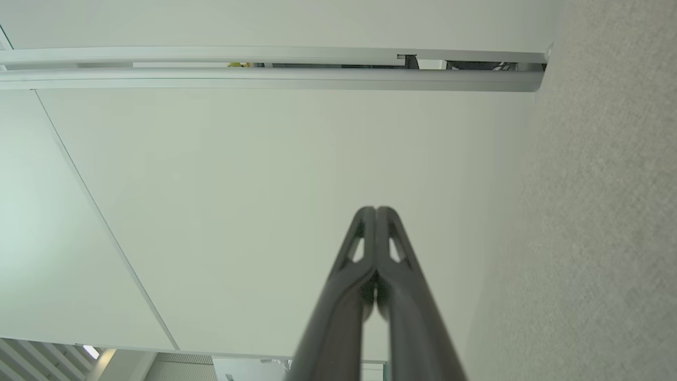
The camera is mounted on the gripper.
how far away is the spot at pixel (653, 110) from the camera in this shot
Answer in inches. 6.3 inches
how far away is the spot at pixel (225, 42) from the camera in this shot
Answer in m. 0.650 metres
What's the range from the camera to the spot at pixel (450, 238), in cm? 82.9 centimetres
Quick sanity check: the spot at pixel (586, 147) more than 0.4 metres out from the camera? no
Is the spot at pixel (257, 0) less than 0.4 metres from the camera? no
